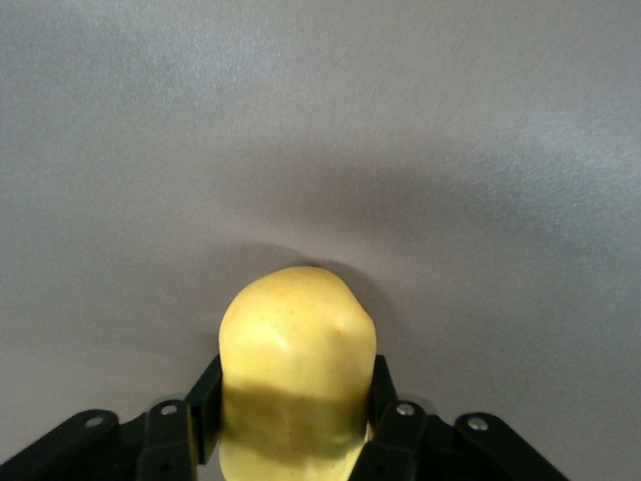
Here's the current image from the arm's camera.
Q1. What's the camera's distance to the surface at column 134, row 244? Reply in plain English.
A1. About 15.2 cm.

Q2. What depth does the camera see the surface at column 363, row 325 at? Reply in plain English.
A2. 13.8 cm, roughly.

Q3. Would you say the surface at column 215, row 261 sits under 36 cm away from the camera?
A3. yes

Q4. Camera-to-surface at column 399, row 376 range? Reply in plain English.
A4. It's 16.5 cm away.

Q5. Tell me if the surface at column 343, row 262 is beyond 7 cm from the camera.
A5. yes

Q6. If I'm looking through this camera, how far away is the surface at column 531, row 279? Reply in plain English.
A6. It's 14.8 cm away.

